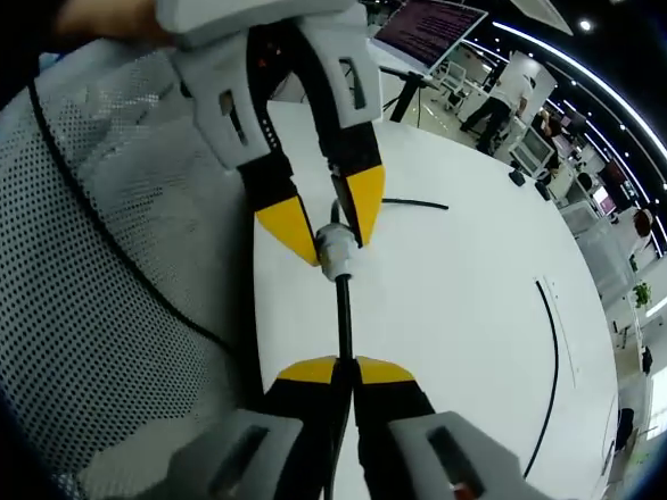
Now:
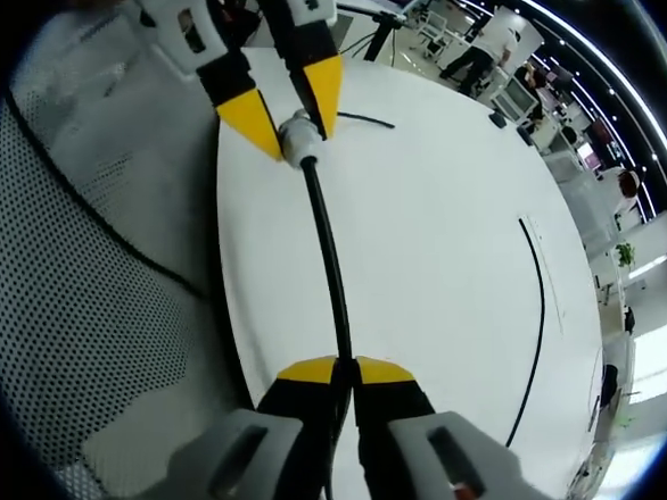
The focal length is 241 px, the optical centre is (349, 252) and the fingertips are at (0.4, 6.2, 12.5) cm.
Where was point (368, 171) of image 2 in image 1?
[398, 249]
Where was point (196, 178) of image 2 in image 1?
[231, 243]
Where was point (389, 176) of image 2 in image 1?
[418, 253]
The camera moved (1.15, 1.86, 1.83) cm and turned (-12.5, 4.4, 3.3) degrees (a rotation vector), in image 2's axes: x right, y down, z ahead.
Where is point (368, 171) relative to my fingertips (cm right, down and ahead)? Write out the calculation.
Match in image 1: (398, 249)
Lens distortion: too large to triangulate
Depth by eye ≈ 27.7 cm
Right of the camera ≈ 2.3 cm
Down from the camera ≈ -9.8 cm
From the fingertips = (right, down, depth) - fingertips = (2.3, -9.8, 27.7) - (0.4, 6.2, 12.5) = (1.9, -16.0, 15.2) cm
Between the fingers? no
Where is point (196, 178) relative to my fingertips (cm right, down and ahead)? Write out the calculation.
Match in image 1: (231, 243)
Lens distortion: too large to triangulate
Depth by eye ≈ 19.3 cm
Right of the camera ≈ -15.0 cm
Down from the camera ≈ -7.2 cm
From the fingertips = (right, down, depth) - fingertips = (-15.0, -7.2, 19.3) - (0.4, 6.2, 12.5) = (-15.4, -13.4, 6.8) cm
Between the fingers? no
